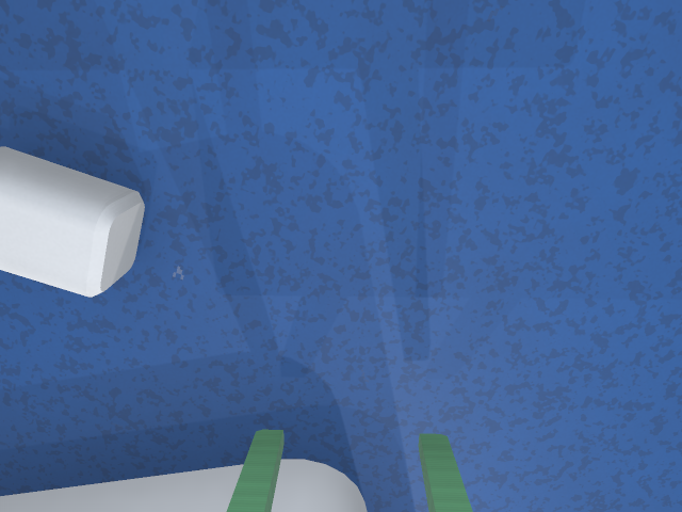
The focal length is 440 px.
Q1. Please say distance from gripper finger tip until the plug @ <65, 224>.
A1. 8.5 cm

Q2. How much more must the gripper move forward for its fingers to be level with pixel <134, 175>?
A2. 1.5 cm

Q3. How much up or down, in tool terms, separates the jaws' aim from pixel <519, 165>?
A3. up by 6.9 cm

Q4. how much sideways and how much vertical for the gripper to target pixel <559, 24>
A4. right by 4.4 cm, then up by 10.0 cm

